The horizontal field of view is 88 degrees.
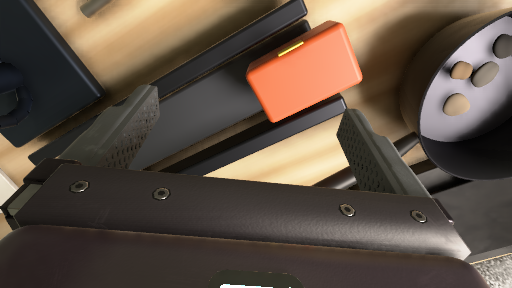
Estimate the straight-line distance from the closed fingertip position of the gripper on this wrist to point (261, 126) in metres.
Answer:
0.179

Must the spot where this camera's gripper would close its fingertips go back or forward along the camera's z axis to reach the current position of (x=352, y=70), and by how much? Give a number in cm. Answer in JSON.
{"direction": "forward", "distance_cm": 8.5}

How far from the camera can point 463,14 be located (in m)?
0.309

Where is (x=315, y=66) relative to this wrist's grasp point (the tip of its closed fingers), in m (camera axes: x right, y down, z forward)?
(0.058, -0.052, 0.085)

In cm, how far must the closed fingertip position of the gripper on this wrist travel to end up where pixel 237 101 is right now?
18.8

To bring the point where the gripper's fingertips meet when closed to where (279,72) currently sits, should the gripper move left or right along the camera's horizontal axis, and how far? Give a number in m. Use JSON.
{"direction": "right", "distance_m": 0.025}

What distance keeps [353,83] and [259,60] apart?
0.096 metres

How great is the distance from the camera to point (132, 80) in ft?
1.204

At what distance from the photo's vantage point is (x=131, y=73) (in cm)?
36.3

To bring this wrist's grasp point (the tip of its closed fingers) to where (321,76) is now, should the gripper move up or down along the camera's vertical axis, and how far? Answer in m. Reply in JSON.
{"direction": "up", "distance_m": 0.044}

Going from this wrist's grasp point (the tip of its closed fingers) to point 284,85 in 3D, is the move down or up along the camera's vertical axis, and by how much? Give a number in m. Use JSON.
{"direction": "up", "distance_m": 0.037}

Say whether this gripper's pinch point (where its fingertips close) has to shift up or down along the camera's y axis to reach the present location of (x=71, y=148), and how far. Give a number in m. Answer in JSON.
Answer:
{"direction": "down", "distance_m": 0.021}

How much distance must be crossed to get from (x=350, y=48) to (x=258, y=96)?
0.309 ft

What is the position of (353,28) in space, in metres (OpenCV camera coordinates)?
(0.118, -0.139, 0.322)

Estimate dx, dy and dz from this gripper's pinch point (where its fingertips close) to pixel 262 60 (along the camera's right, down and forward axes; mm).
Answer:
(9, -64, 104)

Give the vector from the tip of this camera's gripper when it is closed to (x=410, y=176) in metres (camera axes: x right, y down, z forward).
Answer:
(0.067, 0.033, -0.052)

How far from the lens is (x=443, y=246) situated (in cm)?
6.8

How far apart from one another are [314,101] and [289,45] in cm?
6.0

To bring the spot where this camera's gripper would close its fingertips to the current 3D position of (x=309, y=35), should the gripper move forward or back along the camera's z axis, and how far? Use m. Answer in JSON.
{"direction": "forward", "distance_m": 0.088}

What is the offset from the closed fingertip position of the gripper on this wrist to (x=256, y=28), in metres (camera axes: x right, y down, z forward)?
(0.003, -0.096, 0.106)
